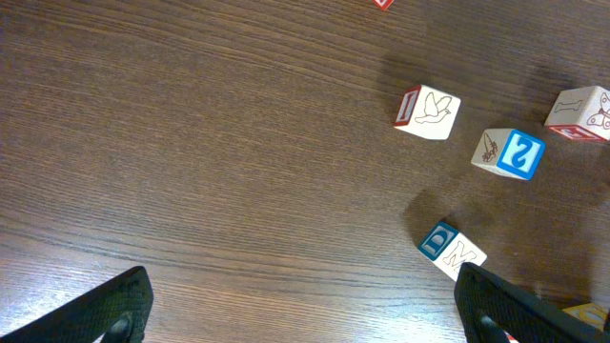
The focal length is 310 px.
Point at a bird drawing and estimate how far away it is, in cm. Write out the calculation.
Location: (435, 110)
Opposite edges: (424, 107), (450, 113)
Span in pixels = √((450 - 424)² + (113 - 107)²) = 27 px
Real span ≈ 1.9 cm
Depth = focal length · real span / span in pixels = 310 · 1.9 / 27 = 21.8 cm
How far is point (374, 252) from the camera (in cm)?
25.2
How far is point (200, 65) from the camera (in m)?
0.23
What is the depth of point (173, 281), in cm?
24.1
